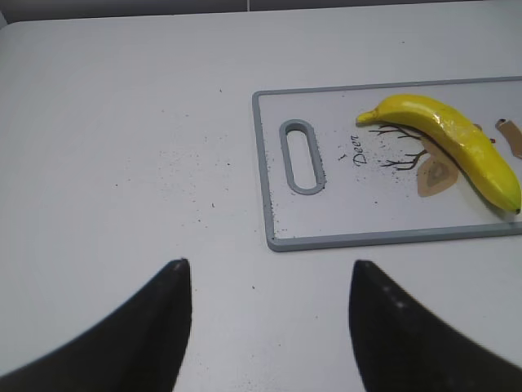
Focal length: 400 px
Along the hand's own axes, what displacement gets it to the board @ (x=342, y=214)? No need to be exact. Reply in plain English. Go 0.07 meters right, 0.09 meters down and 0.26 meters forward.
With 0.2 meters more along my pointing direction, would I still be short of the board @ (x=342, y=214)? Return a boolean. True
